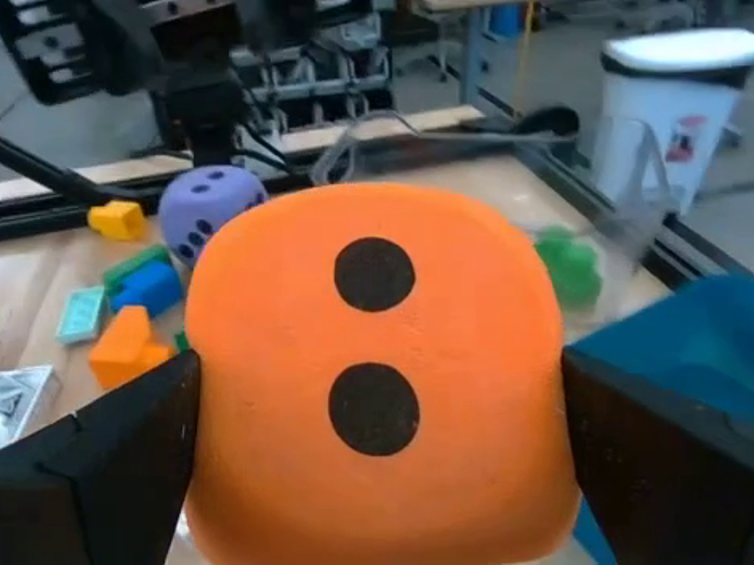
Which side of the blue brick at (152, 287) is the inner side, facing the orange dotted die at (377, 324), in the image, left or right?
right
Does the small green brick at (156, 253) miss out on being the less distant of it and the orange dotted die at (377, 324) from the lens?
yes
Which way, right or left, should the view swing so the shot moves off the orange dotted die at (377, 324) and onto the blue brick at (152, 287)?
left
In the camera's view, which direction should the gripper travel to get farther from the small green brick at (156, 253), right or left?
right
Relative to the small green brick at (156, 253), which way, right or left in the camera view, is the gripper's sideways misalignment?
right
